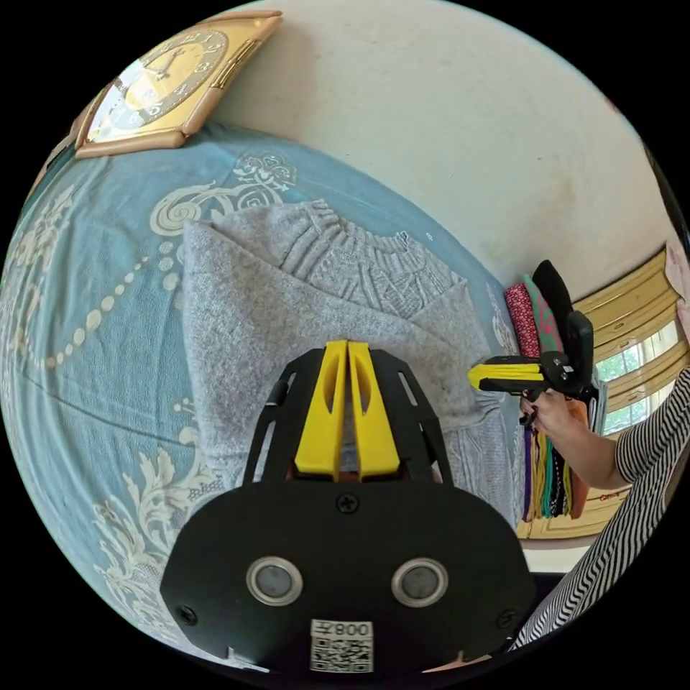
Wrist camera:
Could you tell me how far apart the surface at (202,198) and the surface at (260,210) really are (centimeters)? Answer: ~8.4 centimeters
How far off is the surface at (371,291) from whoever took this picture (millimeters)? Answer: The camera is 248 millimeters from the surface at (371,291).
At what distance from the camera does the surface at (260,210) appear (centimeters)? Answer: The camera is 19.5 centimeters from the surface at (260,210).
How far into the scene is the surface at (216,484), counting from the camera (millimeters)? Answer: It's about 117 millimeters away.
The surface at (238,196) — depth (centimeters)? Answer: It's about 19.6 centimeters away.
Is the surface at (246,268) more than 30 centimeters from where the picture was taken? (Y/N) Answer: N.
